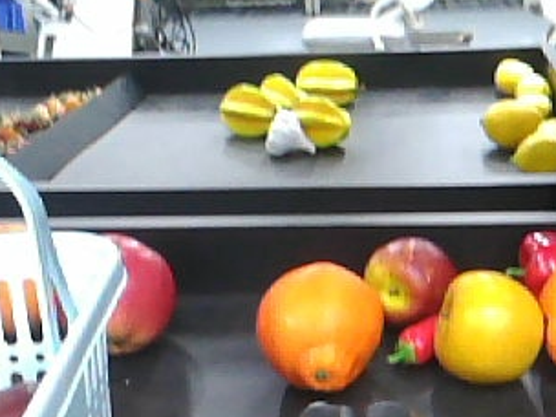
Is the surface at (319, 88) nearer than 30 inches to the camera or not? no
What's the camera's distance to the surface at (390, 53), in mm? approximately 1556 millimetres
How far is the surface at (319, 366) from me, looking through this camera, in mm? approximately 643 millimetres
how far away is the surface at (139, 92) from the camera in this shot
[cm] approximately 164.0 centimetres
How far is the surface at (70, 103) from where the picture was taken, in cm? approximately 152.2 centimetres
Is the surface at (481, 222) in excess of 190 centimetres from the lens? no
